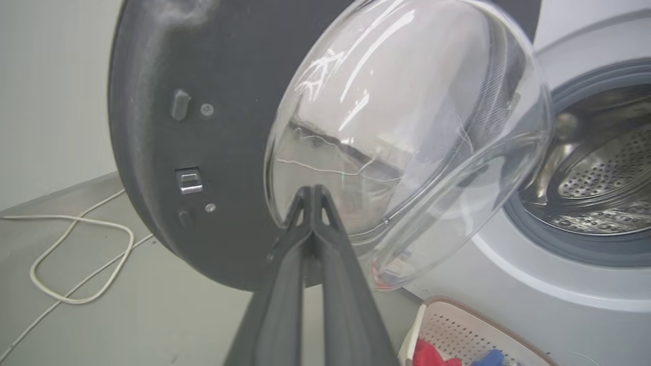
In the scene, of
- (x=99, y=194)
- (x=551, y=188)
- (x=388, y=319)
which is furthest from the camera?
(x=99, y=194)

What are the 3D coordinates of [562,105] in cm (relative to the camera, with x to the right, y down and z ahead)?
(37.8, -11.2, 37.5)

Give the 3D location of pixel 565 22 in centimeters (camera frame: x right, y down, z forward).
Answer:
(33.7, -21.6, 32.2)

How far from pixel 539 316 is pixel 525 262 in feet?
0.417

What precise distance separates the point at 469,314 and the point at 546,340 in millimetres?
186

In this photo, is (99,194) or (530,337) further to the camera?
(99,194)

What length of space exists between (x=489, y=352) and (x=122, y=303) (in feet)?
2.622

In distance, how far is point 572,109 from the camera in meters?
0.371

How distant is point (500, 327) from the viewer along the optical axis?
489 millimetres

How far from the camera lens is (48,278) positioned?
1.779 ft

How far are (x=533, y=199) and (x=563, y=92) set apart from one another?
0.637 ft

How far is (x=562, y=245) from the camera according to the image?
44.4 centimetres

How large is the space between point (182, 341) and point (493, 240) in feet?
2.201

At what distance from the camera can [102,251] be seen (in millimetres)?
621

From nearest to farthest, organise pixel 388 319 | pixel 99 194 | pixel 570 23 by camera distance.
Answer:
pixel 570 23 → pixel 388 319 → pixel 99 194

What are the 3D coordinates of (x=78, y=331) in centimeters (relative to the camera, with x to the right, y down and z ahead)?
(-49.4, 31.2, 46.7)

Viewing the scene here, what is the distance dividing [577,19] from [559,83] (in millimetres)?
90

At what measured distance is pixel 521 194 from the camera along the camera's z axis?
0.452 m

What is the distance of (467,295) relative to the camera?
567 mm

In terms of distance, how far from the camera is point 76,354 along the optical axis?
0.434m

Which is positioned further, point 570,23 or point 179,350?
point 179,350

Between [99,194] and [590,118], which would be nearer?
[590,118]

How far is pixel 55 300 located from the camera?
50.9 cm
